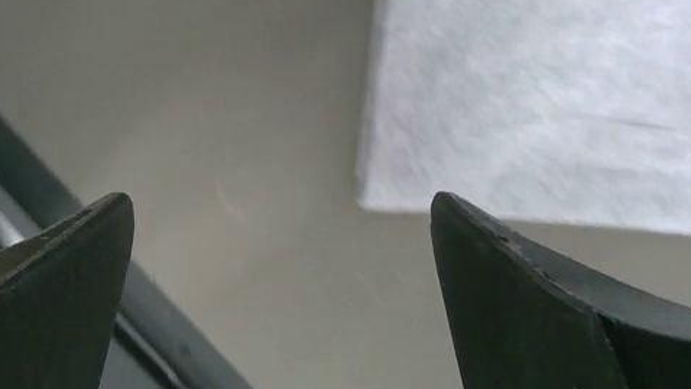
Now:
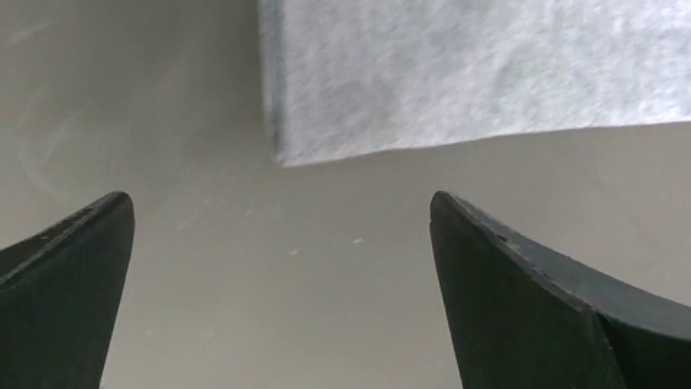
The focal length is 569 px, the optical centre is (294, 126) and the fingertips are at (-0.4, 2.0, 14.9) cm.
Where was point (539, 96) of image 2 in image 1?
[521, 196]
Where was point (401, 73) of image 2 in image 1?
[435, 165]
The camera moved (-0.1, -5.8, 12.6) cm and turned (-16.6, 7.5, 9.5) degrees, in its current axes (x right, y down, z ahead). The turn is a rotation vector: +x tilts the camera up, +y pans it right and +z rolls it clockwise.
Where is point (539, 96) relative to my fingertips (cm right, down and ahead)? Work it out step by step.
In image 1: (521, 196)
Lens distortion: small
Without the rotation = (521, 196) rotated by (16.6, -7.5, -9.5) degrees = (436, -1)
Disparity in x = 436 - 539 = -103 px
Pixels from centre = 436 - 294 = 142 px
Depth = (focal length * move right - pixels from centre * move ahead) / disparity = (569 * (-0.1) - 142 * 12.6) / (-103) = (-56.9 - 1789.2) / (-103) = -1846.1 / (-103) = 17.9 cm
Right of the camera = (x - centre x) * depth / focal length = (539 - 294) * 17.9 / 569 = 7.7 cm
Down from the camera = (y - centre y) * depth / focal length = (96 - 126) * 17.9 / 569 = -0.9 cm
Offset = (right, down, depth) - fingertips = (7.7, -0.9, 17.9) - (-0.4, 2.0, 14.9) = (8.1, -2.9, 3.0) cm
Is that point where the fingertips would close? no
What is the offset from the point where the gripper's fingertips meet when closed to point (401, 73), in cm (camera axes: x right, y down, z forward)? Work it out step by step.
In image 1: (435, 165)
Lens distortion: small
Without the rotation = (435, 165) rotated by (16.6, -7.5, -9.5) degrees = (351, -18)
Disparity in y = -18 - 73 = -91 px
Pixels from centre = -18 - 126 = -144 px
Depth = (focal length * move down - pixels from centre * move ahead) / disparity = (569 * (-5.8) - (-144) * 12.6) / (-91) = (-3300.2 - (-1814.4)) / (-91) = -1485.8 / (-91) = 16.3 cm
Right of the camera = (x - centre x) * depth / focal length = (401 - 294) * 16.3 / 569 = 3.1 cm
Down from the camera = (y - centre y) * depth / focal length = (73 - 126) * 16.3 / 569 = -1.5 cm
Offset = (right, down, depth) - fingertips = (3.1, -1.5, 16.3) - (-0.4, 2.0, 14.9) = (3.5, -3.5, 1.4) cm
Is that point where the fingertips would close? no
